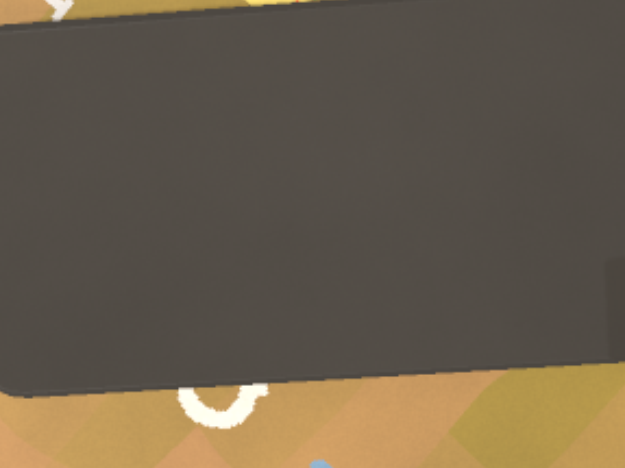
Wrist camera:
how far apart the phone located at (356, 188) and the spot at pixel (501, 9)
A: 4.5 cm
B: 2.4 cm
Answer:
A
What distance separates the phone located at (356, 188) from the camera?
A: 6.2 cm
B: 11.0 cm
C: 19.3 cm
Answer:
C
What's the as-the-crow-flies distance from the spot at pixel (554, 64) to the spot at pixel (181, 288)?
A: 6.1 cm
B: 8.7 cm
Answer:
B
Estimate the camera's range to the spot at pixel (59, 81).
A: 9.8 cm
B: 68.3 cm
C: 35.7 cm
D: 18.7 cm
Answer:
D
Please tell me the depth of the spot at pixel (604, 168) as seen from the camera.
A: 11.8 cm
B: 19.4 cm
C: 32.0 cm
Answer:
B
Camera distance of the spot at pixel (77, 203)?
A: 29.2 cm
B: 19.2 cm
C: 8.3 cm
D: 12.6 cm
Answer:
B
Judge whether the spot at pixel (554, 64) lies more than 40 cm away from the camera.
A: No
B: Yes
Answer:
A
